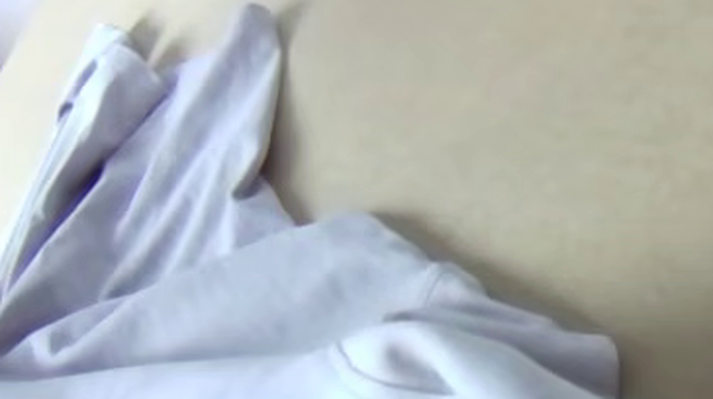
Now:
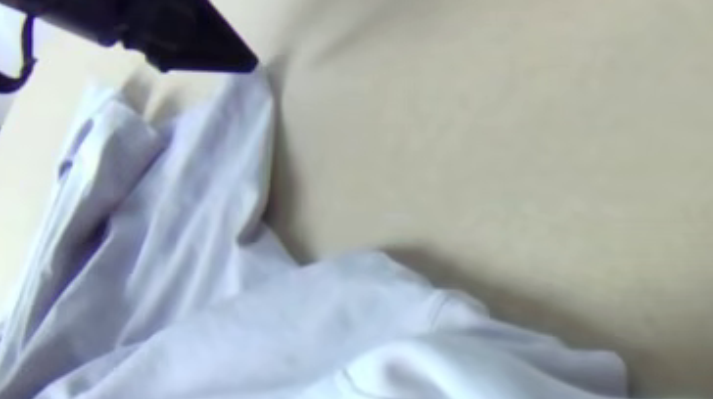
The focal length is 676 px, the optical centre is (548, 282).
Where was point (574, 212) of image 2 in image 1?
[586, 176]
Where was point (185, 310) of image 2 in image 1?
[174, 263]
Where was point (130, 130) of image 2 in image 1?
[133, 74]
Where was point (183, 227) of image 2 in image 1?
[179, 176]
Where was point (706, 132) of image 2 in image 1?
out of view
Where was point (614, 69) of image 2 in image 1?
[633, 35]
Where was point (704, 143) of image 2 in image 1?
out of view
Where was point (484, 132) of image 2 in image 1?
[497, 91]
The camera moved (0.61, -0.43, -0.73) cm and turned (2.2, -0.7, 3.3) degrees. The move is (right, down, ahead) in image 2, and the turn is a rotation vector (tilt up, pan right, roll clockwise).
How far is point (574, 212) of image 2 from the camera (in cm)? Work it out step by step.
In image 1: (586, 176)
Lens distortion: small
Corrected for the turn = (586, 176) rotated by (-2.2, 0.7, -3.3) degrees = (589, 200)
Shift in x = 589 - 574 = 15 px
Pixels from centre = 589 - 548 = 41 px
Depth = (focal length · move right - pixels from centre · move ahead) / shift = (676 · 0.61 - 41 · (-0.73)) / 15 = (412.36 - (-29.93)) / 15 = 442.29 / 15 = 29.5 cm
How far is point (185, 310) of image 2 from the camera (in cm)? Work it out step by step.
In image 1: (174, 263)
Lens distortion: too large to triangulate
Depth ≈ 33.0 cm
